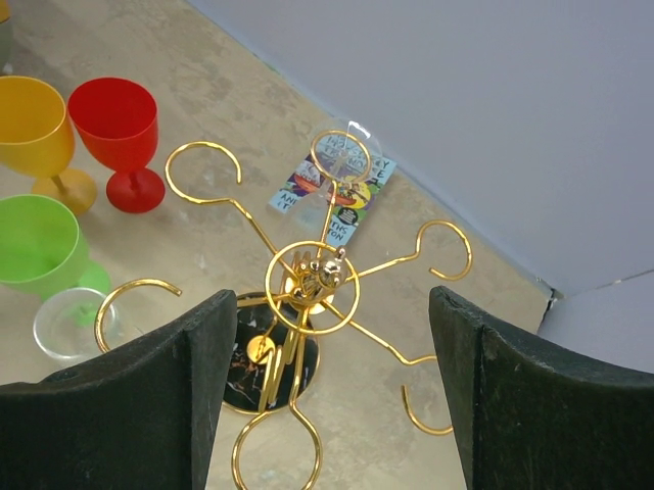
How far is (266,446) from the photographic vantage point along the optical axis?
0.492 metres

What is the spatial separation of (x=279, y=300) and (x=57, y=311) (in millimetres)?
206

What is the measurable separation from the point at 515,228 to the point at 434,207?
14.2 cm

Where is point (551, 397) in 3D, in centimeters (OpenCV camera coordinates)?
(3.6, 2.5, 6.6)

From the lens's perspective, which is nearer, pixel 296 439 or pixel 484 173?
pixel 296 439

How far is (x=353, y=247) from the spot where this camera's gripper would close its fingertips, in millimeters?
482

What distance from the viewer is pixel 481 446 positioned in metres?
0.099

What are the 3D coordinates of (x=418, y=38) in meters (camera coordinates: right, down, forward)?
(0.116, -0.292, 0.548)

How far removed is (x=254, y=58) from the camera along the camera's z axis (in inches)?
28.04

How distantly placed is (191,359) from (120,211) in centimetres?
51.4

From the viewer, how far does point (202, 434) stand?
0.111 meters

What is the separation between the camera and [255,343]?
0.513 meters

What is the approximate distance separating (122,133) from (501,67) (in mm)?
479

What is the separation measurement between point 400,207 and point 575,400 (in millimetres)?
640

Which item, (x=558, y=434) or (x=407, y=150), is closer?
(x=558, y=434)

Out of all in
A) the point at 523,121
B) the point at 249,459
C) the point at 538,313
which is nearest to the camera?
the point at 249,459

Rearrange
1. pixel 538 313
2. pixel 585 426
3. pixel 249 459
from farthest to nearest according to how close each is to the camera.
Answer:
pixel 538 313, pixel 249 459, pixel 585 426

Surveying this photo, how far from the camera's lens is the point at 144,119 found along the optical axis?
45.4cm

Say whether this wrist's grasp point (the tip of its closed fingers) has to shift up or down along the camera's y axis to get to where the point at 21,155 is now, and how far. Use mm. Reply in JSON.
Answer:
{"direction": "up", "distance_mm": 109}

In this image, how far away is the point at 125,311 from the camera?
0.499 meters

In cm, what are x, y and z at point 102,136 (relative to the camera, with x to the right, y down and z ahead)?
(-26.4, -13.0, 45.3)

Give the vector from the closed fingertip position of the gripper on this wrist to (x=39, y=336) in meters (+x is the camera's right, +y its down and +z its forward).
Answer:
(-0.231, 0.052, 0.163)

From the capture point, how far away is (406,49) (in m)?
0.569

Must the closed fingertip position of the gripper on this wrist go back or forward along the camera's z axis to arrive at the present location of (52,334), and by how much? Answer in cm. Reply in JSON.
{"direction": "forward", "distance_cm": 17.6}

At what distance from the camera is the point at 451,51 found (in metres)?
0.536

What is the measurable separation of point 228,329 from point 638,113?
0.551 m
